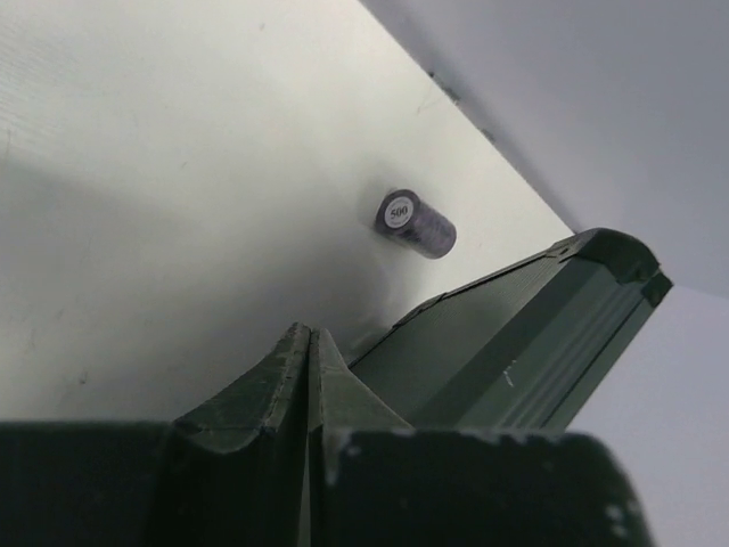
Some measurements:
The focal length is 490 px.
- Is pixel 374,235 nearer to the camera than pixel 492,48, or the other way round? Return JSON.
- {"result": "pixel 492,48"}
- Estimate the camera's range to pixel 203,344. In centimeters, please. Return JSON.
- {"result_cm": 32.0}
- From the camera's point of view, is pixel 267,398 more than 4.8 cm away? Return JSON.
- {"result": true}
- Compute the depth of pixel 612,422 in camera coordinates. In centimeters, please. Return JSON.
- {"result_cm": 87.8}
